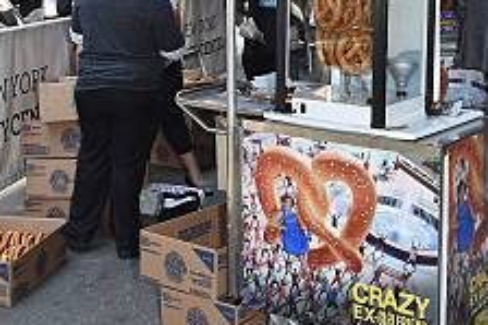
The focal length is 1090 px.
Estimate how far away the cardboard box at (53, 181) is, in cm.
678.5
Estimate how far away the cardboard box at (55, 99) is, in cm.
675.0
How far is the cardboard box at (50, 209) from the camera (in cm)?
679.7
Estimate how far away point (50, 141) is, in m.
6.785
